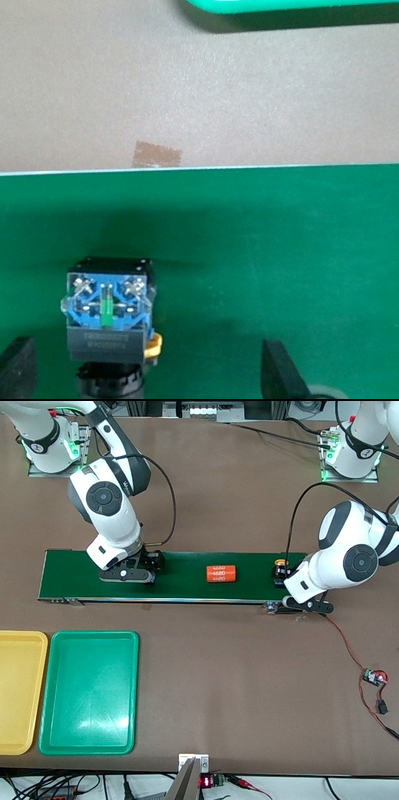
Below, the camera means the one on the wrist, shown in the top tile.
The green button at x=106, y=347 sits 23 mm from the gripper's fingertips.
